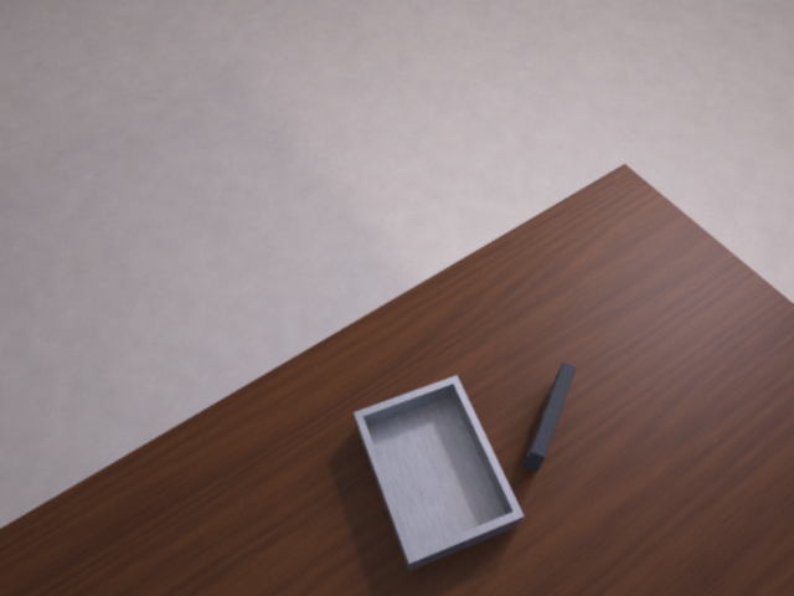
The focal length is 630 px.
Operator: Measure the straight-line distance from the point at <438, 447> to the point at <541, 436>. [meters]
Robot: 0.091 m
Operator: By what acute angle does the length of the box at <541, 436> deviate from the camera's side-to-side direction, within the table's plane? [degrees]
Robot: 65 deg
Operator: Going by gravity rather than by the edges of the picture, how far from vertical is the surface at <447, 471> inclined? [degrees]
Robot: 90 deg
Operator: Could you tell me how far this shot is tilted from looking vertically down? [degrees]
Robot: 32 deg
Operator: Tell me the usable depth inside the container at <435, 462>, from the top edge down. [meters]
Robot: 0.027 m
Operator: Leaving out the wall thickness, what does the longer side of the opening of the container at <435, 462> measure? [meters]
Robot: 0.118 m
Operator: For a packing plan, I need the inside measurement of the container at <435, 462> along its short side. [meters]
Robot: 0.084 m
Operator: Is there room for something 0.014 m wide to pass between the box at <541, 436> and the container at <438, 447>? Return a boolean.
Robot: True
